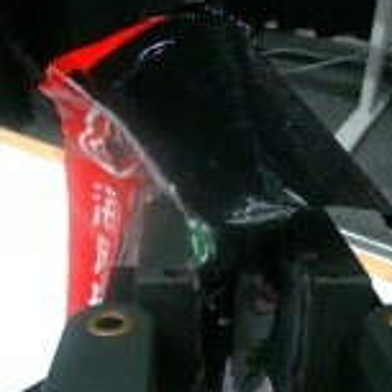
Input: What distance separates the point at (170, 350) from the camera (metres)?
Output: I'd estimate 0.078 metres.
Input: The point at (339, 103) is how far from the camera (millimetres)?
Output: The camera is 1855 millimetres from the point at (339, 103).
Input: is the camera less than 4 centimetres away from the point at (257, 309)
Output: no
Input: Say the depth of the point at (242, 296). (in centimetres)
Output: The point at (242, 296) sits about 9.0 centimetres away.
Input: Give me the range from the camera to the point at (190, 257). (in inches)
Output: Close to 3.3 inches.
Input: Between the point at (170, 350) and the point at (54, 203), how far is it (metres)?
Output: 0.446 metres
